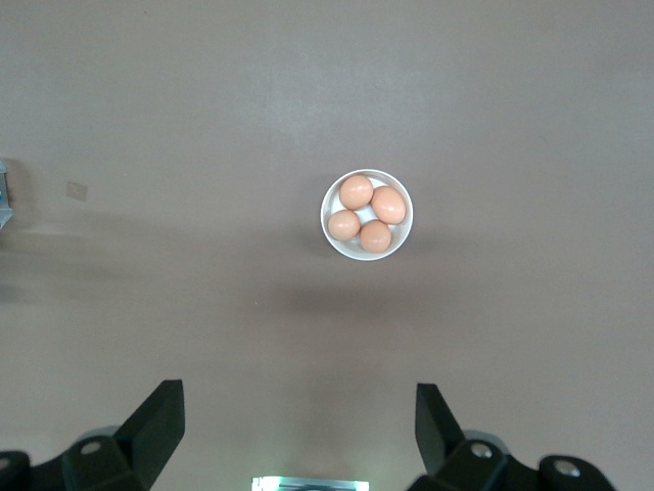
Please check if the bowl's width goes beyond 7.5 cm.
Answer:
Yes
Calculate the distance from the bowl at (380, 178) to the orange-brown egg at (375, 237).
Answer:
About 8.5 cm, straight-line.
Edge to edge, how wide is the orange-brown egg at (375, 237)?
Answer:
About 4.0 cm across.
